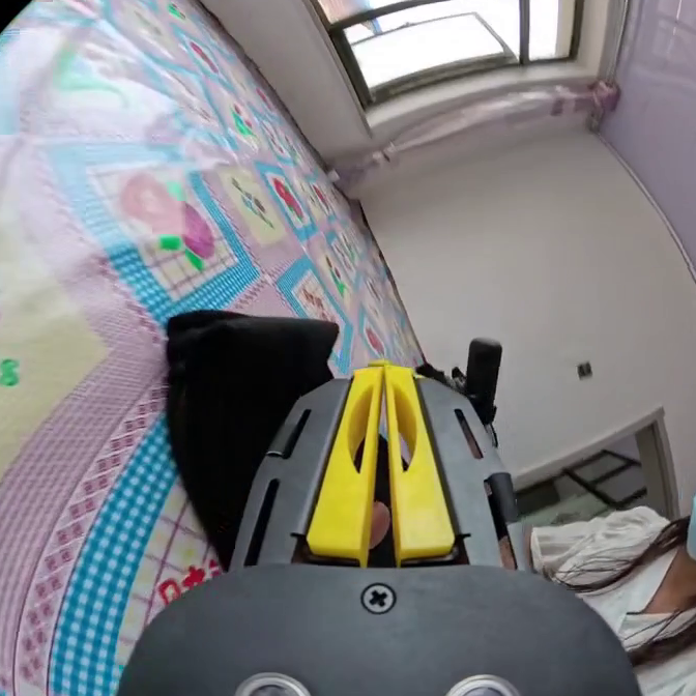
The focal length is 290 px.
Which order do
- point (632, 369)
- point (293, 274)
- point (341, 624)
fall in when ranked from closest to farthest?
point (341, 624), point (293, 274), point (632, 369)

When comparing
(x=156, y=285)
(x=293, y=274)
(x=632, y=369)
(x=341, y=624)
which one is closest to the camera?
(x=341, y=624)

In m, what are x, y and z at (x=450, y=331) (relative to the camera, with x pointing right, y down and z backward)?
(0.594, -0.102, -1.639)

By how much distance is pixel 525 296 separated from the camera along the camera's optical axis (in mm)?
1473

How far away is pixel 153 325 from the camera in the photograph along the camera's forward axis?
0.630 ft

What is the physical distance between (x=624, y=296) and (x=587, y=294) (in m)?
0.26

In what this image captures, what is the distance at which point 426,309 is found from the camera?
171.9cm

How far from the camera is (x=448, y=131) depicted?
1.40 metres

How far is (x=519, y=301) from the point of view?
148.6 centimetres

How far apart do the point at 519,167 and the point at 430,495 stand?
226.0 centimetres

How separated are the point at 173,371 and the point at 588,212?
219.4 cm

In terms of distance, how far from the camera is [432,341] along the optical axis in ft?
5.51

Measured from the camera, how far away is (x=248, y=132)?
0.60 m

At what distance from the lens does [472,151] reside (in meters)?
1.63

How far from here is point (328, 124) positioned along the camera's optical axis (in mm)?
1310

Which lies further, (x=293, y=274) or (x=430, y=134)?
(x=430, y=134)

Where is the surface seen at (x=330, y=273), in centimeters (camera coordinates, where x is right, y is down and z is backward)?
(-4.8, -19.6, -76.6)

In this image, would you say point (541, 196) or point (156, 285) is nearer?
point (156, 285)

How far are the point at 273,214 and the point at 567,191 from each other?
1.94m

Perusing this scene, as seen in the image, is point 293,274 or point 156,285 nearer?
point 156,285

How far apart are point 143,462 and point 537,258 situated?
1912 mm

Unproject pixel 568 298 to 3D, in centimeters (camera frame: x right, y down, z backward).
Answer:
(125.1, -31.7, -136.4)

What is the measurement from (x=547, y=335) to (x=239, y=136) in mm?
1653
